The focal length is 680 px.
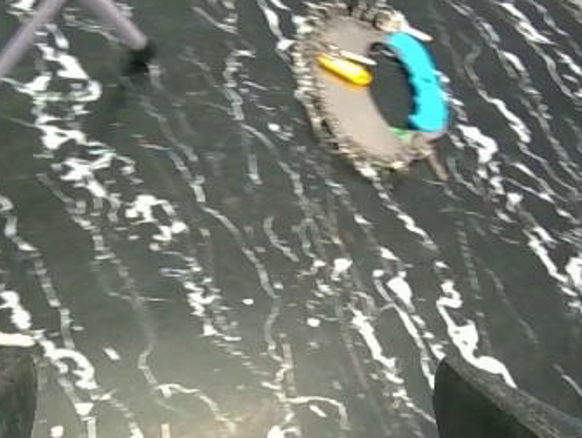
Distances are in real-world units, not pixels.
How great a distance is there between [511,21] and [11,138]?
528mm

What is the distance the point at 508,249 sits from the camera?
57.8 centimetres

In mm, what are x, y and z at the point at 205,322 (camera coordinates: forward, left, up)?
(455, 58, -70)

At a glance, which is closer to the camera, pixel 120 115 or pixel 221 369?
pixel 221 369

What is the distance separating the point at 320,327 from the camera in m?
0.482

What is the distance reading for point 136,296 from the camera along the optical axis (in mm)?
450

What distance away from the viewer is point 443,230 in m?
0.567

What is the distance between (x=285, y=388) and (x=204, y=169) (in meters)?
0.180

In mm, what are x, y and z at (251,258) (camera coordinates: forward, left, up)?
(494, 29, -29)

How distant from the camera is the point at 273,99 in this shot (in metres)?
0.585

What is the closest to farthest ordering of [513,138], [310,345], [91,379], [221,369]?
1. [91,379]
2. [221,369]
3. [310,345]
4. [513,138]

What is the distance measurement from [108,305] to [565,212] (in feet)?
1.346

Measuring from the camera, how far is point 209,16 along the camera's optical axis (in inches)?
24.23

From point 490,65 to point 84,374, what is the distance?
50.2 cm

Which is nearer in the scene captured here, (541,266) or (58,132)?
(58,132)

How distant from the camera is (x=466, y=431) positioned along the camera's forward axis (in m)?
0.128

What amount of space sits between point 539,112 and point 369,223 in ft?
0.822

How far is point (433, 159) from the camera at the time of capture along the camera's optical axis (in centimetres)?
60.7

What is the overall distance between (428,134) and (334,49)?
115mm

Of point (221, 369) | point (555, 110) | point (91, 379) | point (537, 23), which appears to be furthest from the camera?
point (537, 23)

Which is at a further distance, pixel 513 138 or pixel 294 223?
pixel 513 138

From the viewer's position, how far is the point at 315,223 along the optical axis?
529 mm

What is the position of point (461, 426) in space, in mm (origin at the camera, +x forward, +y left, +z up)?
(131, -33, -40)
